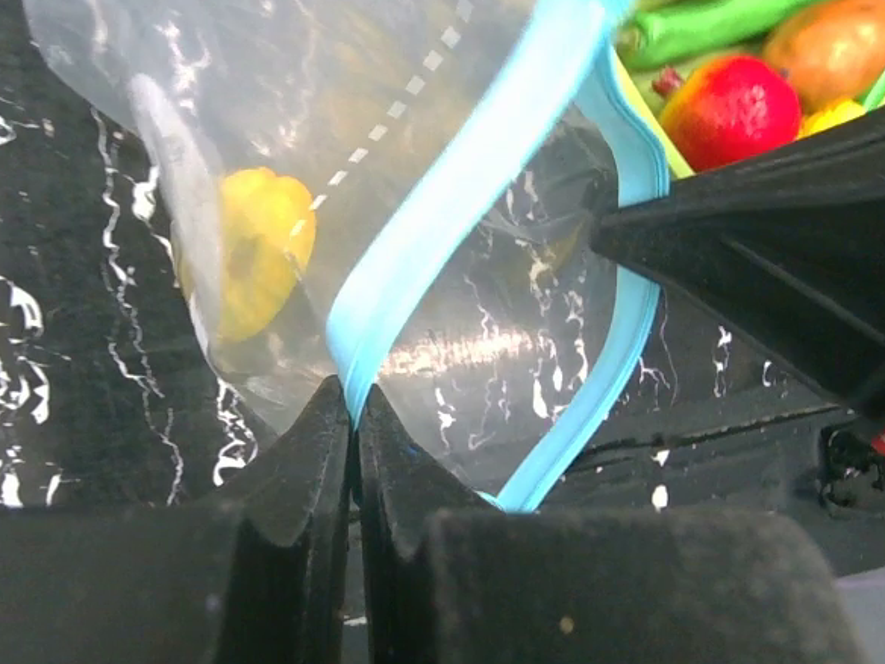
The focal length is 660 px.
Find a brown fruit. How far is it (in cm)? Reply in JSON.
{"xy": [831, 49], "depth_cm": 36.6}
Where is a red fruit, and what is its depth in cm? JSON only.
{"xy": [734, 112], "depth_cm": 35.4}
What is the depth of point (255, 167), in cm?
36.9
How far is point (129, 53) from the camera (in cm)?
35.8
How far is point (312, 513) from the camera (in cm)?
7.6
